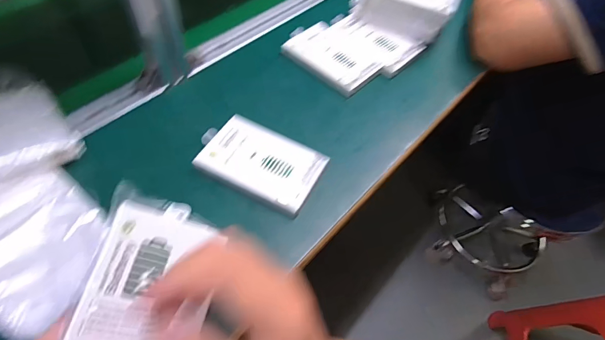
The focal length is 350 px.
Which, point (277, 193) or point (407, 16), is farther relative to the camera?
point (407, 16)

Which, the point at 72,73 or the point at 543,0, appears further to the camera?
the point at 72,73

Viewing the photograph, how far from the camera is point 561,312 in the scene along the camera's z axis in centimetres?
81.5

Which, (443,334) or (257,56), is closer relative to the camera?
(257,56)

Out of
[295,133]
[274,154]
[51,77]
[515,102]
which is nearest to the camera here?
[274,154]

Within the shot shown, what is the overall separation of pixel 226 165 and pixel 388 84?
274mm

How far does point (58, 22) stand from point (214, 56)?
12.10 inches

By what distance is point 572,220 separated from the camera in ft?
2.61

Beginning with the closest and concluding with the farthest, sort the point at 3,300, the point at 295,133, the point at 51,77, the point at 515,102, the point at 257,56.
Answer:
the point at 3,300
the point at 295,133
the point at 257,56
the point at 51,77
the point at 515,102

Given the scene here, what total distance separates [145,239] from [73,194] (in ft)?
0.65

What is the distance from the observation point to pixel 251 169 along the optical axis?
0.40 metres

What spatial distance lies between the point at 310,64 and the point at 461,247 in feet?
2.70

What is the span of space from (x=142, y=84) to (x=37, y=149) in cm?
15.1

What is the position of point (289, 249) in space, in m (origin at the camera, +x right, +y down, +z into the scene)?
(-0.015, 0.090, 0.400)

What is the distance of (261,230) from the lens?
0.40 meters

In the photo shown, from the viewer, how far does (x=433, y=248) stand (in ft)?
3.65

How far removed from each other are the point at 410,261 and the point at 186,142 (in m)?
0.86

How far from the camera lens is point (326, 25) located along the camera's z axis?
56.9 cm

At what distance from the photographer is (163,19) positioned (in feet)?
1.38

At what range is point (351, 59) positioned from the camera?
1.702ft

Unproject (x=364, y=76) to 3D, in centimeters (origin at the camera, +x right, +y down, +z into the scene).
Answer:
(8.8, -13.3, 50.3)

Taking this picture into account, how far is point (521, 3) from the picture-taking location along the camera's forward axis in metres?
0.49

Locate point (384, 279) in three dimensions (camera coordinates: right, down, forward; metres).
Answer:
(0.235, 0.315, 1.016)
